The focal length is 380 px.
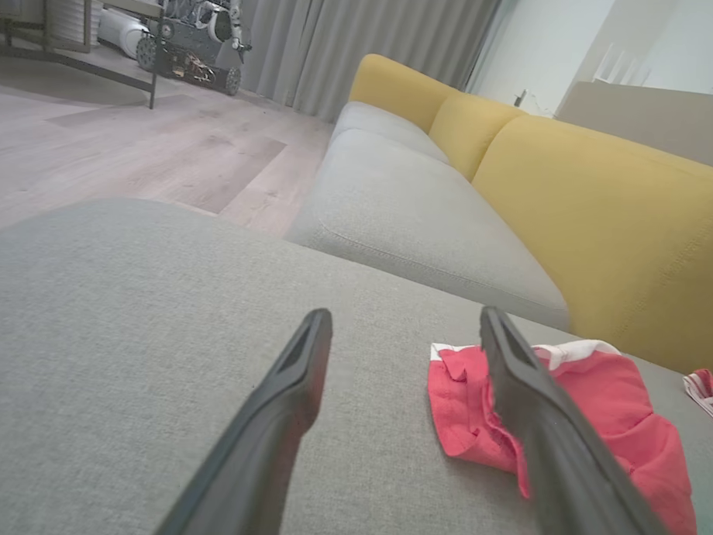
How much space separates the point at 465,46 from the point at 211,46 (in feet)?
6.71

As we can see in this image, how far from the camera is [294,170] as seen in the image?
76.89 inches

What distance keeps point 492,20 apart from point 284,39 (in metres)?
1.77

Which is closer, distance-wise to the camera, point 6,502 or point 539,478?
point 539,478

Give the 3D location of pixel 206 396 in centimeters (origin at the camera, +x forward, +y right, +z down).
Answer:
(23.4, -8.9, 7.8)

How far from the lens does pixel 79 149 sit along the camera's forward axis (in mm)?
1341

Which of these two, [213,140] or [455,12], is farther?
[455,12]

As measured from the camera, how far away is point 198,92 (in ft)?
8.82

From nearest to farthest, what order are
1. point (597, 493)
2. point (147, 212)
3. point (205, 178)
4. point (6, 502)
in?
point (597, 493)
point (6, 502)
point (147, 212)
point (205, 178)

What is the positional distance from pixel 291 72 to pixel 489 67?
1.67 m

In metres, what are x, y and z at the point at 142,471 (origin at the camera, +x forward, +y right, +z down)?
(0.189, -0.104, 0.100)

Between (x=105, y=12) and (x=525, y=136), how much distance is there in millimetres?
3076

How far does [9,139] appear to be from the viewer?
124.1 cm

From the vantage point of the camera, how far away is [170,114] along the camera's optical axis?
2.05 metres

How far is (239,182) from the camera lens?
1.57m

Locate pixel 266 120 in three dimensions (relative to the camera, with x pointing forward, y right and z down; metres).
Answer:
(2.694, -0.597, -0.992)

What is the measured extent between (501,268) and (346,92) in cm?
320.8

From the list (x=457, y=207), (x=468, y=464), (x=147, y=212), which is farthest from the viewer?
(x=457, y=207)

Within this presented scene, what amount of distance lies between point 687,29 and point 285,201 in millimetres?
1780

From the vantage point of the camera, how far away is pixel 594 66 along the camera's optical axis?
1606 millimetres

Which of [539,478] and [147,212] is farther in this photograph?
[147,212]

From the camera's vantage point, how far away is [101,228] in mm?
374

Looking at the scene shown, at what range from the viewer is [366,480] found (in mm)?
214
